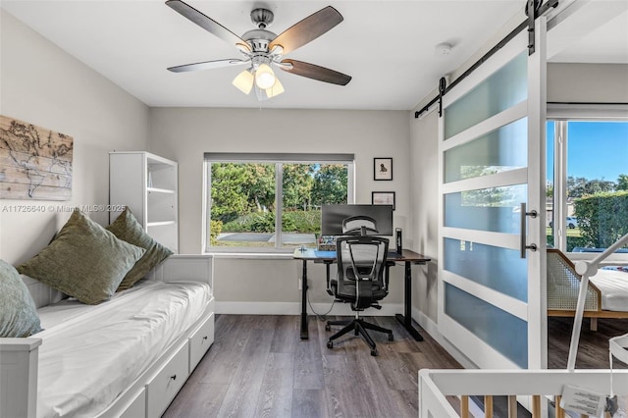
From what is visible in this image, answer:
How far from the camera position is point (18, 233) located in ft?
7.13

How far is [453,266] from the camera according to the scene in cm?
282

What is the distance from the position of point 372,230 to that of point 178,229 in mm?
2335

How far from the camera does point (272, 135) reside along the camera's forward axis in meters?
3.98

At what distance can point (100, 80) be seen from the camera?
9.86 feet

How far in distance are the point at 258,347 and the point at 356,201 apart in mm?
2008

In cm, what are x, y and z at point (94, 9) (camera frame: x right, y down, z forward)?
(-138, -126, 203)

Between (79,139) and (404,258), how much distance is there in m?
3.11

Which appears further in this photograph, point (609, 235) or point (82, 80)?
point (609, 235)

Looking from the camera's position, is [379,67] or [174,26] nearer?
[174,26]

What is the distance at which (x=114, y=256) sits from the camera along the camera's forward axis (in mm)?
2482

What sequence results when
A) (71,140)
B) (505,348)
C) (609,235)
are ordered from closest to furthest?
(505,348), (71,140), (609,235)

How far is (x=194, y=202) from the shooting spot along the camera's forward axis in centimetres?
396

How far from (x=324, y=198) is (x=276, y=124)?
1100 mm

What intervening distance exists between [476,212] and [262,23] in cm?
201

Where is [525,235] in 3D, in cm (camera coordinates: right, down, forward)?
(120, 15, 184)

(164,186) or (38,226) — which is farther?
(164,186)

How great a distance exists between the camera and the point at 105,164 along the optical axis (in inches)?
122

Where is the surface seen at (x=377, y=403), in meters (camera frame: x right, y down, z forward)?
(0.41, 1.27, 2.12)

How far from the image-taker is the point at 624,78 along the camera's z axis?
3.03 metres

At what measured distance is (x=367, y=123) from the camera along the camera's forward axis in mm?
4012

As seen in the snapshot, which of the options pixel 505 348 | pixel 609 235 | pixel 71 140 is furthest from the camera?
pixel 609 235

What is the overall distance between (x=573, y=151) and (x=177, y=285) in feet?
13.6
